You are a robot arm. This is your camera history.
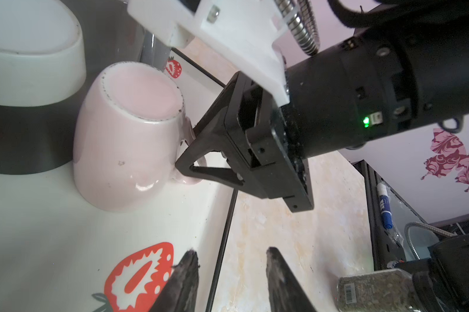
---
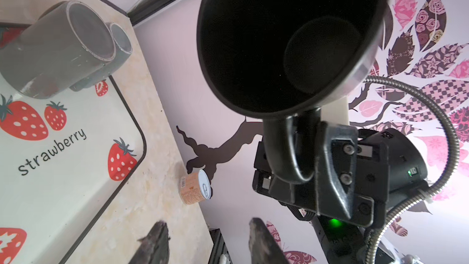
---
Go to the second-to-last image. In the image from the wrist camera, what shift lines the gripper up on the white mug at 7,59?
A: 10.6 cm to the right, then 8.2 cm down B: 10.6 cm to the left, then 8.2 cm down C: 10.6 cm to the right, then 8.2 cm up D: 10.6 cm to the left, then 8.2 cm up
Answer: D
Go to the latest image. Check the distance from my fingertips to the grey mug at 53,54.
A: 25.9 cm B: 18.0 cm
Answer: A
